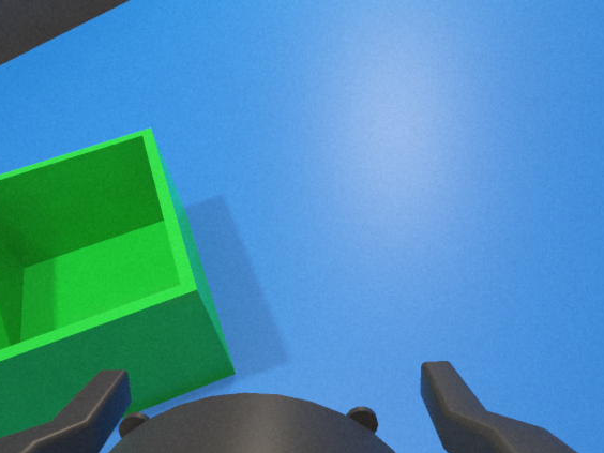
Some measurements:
required fingertip move to reach the spot at 414,154 - right 93 mm, up 41 mm, forward 289 mm
lateral and vertical gripper move to the spot at 156,162 - left 82 mm, up 42 mm
the bin seen at 75,270 camera depth - 361 mm
lateral correction for the bin seen at 75,270 - left 153 mm
wrist-cam vertical offset from the tool axis to the spot at 474,165 - up 34 mm
the spot at 474,165 left/right of gripper - right
